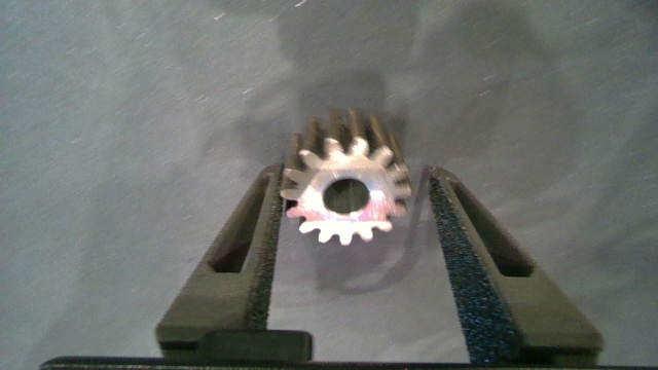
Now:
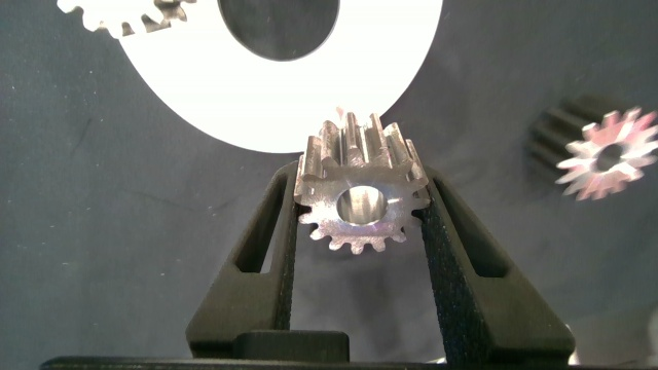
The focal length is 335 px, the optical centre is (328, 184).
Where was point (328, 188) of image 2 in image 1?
moved
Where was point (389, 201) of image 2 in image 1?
moved
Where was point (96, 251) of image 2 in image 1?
[264, 92]
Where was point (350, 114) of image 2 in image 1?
moved
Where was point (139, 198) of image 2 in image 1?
[397, 16]
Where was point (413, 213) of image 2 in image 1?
on the gripper
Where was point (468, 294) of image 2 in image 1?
on the gripper
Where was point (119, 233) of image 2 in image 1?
[322, 73]
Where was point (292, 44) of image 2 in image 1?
out of view
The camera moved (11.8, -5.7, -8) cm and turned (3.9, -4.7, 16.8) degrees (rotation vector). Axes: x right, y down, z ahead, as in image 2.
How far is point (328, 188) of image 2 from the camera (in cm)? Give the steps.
In image 1: it moved, so can't triangulate
Depth by eye ≈ 10.0 cm
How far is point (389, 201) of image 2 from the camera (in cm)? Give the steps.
In image 1: it moved, so can't triangulate
Depth by eye ≈ 10.3 cm
